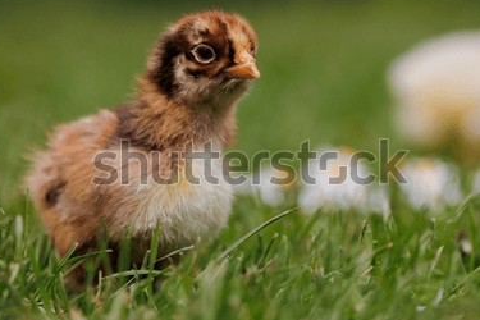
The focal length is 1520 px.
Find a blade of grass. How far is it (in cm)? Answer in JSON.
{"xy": [255, 232], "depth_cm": 46.5}
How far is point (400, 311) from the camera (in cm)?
43.6
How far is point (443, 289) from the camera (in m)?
0.47
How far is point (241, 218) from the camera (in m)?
0.56
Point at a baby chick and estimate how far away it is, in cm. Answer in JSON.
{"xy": [152, 146], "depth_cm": 46.4}
